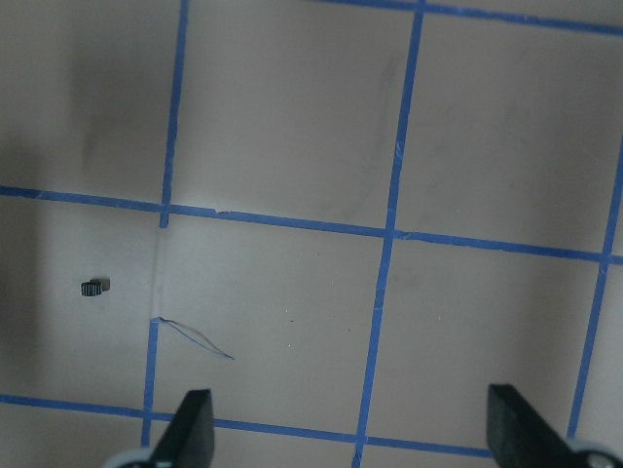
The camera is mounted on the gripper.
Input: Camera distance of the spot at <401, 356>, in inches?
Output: 20.0 inches.
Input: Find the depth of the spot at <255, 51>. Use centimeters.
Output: 47.6 centimeters.
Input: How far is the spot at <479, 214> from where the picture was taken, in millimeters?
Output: 491 millimeters.
